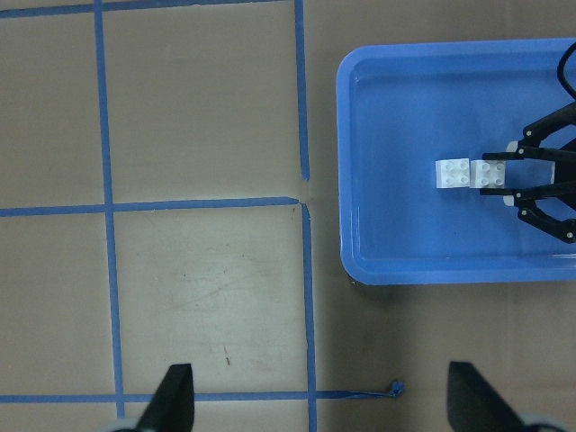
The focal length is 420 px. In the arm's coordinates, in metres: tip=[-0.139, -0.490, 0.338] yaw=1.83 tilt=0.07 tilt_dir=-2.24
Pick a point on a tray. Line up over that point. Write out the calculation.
Tray: at (420, 103)
Where the gripper would land: (313, 251)
Offset right in the image ≈ 0.127 m
Offset up in the image ≈ 0.174 m
Image right, in the arm's axes = (cos(yaw), sin(yaw)) = (cos(1.83), sin(1.83)) = (-0.256, 0.967)
Image up, in the arm's axes = (-sin(yaw), cos(yaw)) = (-0.967, -0.256)
Move = offset right × image right + offset up × image up = 0.127 × (-0.256, 0.967) + 0.174 × (-0.967, -0.256) = (-0.201, 0.078) m
Goal = tip + move = (-0.139, -0.490) + (-0.201, 0.078) = (-0.340, -0.412) m
Length of the move = √((-0.201)² + 0.078²) = 0.216 m
Already lined up (within 0.02 m)? 0.216 ≥ 0.02, so no
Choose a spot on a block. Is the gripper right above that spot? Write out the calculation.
Block: at (453, 171)
Where the gripper would land: (313, 251)
Offset right in the image ≈ 0.158 m
Offset up in the image ≈ 0.094 m
Image right, in the arm's axes = (cos(yaw), sin(yaw)) = (cos(1.83), sin(1.83)) = (-0.256, 0.967)
Image up, in the arm's axes = (-sin(yaw), cos(yaw)) = (-0.967, -0.256)
Move = offset right × image right + offset up × image up = 0.158 × (-0.256, 0.967) + 0.094 × (-0.967, -0.256) = (-0.131, 0.129) m
Goal = tip + move = (-0.139, -0.490) + (-0.131, 0.129) = (-0.270, -0.361) m
Length of the move = √((-0.131)² + 0.129²) = 0.184 m
Lined up (within 0.02 m)? 0.184 ≥ 0.02, so no
